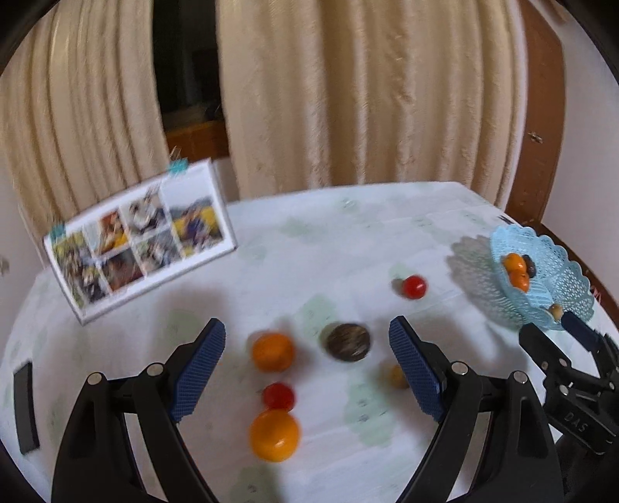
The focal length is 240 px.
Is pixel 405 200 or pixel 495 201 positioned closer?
pixel 405 200

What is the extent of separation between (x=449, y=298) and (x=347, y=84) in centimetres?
54.9

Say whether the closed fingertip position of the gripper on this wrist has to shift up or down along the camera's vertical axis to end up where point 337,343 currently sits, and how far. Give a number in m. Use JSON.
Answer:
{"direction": "down", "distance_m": 0.045}

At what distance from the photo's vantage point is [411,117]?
0.551 metres

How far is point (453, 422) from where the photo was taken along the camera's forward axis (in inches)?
1.72

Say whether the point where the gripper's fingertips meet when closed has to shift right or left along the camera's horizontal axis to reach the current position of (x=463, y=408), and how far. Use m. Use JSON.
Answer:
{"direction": "right", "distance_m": 0.046}

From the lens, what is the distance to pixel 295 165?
602mm

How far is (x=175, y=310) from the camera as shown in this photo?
0.853 feet

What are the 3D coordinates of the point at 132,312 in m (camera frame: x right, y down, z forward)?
(-0.240, 0.078, 0.255)

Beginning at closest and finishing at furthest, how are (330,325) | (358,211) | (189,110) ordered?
1. (330,325)
2. (358,211)
3. (189,110)

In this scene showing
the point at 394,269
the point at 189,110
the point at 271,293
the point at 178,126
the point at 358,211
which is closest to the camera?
the point at 271,293

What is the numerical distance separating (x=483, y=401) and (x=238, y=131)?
0.628 m

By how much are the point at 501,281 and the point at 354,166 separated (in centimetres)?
49.9

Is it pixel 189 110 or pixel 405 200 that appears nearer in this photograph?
pixel 405 200

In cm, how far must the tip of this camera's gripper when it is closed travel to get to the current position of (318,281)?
16.3

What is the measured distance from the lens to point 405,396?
17.1cm

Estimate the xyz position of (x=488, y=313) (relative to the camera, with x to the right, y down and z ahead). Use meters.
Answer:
(0.224, 0.072, 0.224)

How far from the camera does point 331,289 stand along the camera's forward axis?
0.923ft

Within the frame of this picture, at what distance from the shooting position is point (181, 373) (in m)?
0.068

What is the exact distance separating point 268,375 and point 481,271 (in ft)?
1.041

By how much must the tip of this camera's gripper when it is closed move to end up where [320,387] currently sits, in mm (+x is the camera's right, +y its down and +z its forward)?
(12, 82, 56)

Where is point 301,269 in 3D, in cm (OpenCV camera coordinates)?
(-0.7, 1.8, 31.2)

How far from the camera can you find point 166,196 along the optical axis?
0.915 feet

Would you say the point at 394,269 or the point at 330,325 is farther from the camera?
the point at 394,269

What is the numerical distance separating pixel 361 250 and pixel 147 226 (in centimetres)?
30.6

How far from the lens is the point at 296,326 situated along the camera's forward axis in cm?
24.1

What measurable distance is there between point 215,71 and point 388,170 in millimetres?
671
